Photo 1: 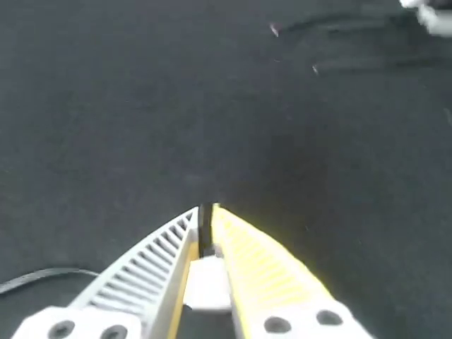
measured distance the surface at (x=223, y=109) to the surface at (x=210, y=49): 2.4 inches
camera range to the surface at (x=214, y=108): 8.8 inches
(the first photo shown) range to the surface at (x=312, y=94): 9.0 inches
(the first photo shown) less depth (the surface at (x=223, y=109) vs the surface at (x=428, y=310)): the surface at (x=428, y=310)
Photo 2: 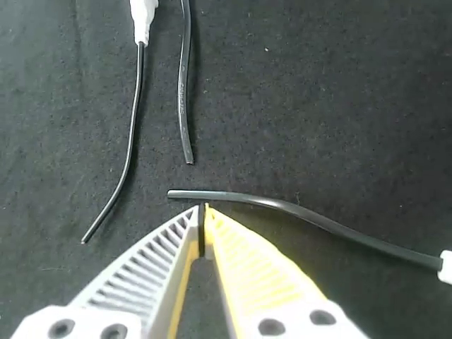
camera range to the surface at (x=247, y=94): 7.3 inches
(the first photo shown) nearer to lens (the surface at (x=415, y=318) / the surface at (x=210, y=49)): the surface at (x=415, y=318)
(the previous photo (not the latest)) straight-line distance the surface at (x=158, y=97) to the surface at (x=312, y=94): 4.3 inches
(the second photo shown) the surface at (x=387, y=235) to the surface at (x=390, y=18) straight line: 4.6 inches
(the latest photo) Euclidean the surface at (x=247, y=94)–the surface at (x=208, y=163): 1.8 inches
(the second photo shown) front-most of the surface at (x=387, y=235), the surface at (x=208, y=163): the surface at (x=387, y=235)
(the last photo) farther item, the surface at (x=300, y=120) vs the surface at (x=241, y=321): the surface at (x=300, y=120)
